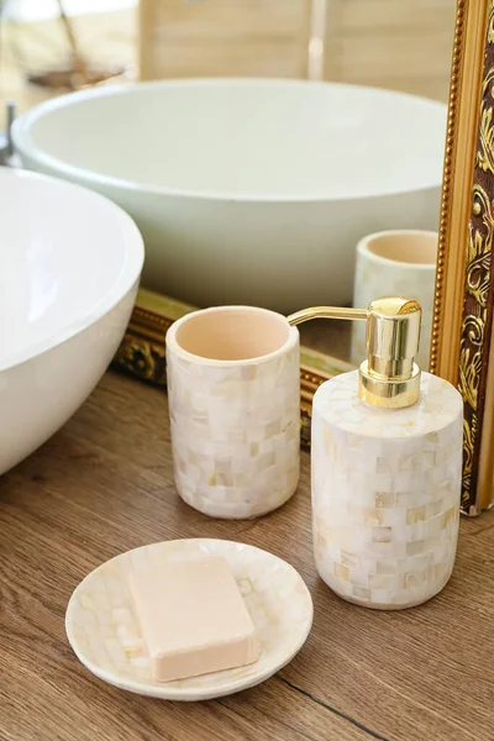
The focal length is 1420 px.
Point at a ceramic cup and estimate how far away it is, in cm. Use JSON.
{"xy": [234, 410], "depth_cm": 79.0}
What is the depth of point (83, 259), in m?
0.94
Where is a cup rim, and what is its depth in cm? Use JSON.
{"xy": [230, 362], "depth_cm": 77.8}
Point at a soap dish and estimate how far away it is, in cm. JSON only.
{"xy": [122, 637], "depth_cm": 71.9}
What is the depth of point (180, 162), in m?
1.14
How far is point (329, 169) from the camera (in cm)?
106.7
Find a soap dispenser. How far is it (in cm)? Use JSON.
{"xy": [385, 466], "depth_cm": 71.5}
